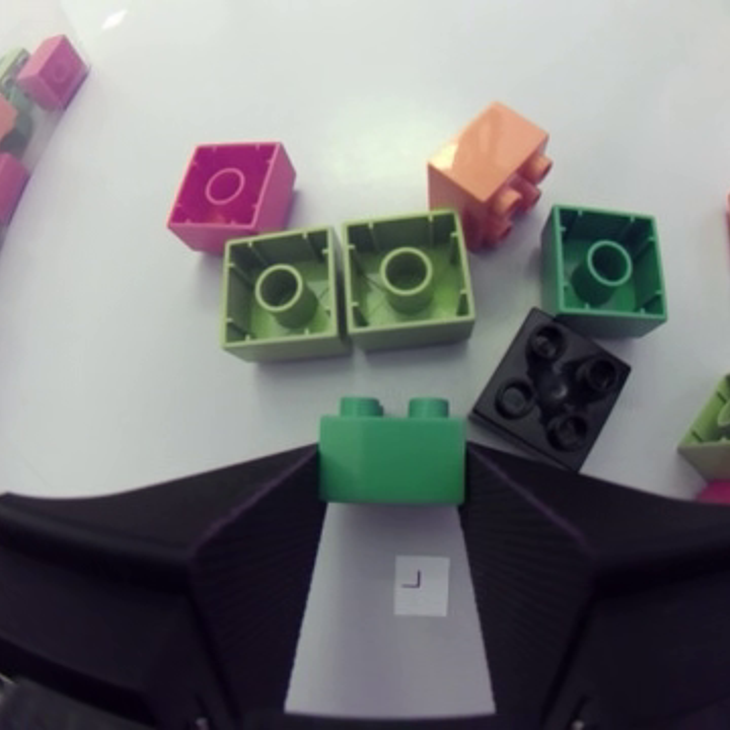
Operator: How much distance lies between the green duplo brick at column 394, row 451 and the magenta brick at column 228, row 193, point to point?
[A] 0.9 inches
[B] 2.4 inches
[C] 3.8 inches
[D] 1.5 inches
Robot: [C]
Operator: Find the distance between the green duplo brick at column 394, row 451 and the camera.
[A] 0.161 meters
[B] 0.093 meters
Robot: [B]
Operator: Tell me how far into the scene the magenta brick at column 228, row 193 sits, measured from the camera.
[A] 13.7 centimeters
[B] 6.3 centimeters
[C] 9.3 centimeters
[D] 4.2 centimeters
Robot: [A]
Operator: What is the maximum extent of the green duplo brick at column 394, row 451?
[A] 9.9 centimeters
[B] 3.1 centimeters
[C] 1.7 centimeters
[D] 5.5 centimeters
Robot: [B]
